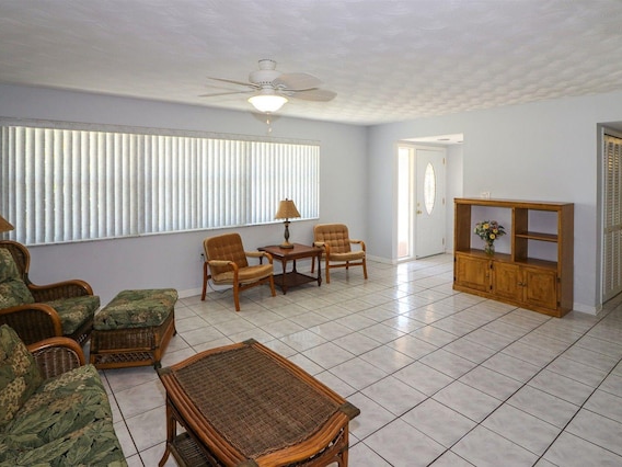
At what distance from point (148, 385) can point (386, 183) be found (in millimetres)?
5332

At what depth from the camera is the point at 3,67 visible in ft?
11.4

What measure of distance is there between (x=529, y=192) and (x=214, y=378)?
4688 millimetres

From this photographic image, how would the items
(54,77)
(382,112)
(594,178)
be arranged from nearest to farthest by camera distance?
(54,77)
(594,178)
(382,112)

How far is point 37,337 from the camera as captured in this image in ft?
9.85

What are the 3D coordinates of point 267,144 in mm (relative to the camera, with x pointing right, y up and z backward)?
(-673, 1389, -6082)

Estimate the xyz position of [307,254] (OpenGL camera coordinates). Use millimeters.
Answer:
(-55, -309, -5656)

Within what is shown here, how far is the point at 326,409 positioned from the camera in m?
1.91

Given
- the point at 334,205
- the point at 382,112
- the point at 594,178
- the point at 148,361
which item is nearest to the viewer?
the point at 148,361

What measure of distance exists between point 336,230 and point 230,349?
4193mm

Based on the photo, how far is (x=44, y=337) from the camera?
3000 mm

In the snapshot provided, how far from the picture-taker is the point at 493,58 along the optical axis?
321 cm

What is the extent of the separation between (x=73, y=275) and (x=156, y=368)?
2115 millimetres

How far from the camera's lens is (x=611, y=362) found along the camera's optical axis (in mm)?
3365

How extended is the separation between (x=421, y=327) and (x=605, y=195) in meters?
2.80

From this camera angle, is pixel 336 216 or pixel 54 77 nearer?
pixel 54 77

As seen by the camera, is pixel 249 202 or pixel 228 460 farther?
pixel 249 202

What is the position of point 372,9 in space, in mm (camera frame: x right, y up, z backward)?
(361, 1308, -2283)

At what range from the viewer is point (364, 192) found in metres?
7.50

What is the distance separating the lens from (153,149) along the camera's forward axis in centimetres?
504

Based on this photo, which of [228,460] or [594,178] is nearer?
[228,460]

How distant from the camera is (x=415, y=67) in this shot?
3.45 metres

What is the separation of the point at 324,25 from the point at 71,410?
260 centimetres
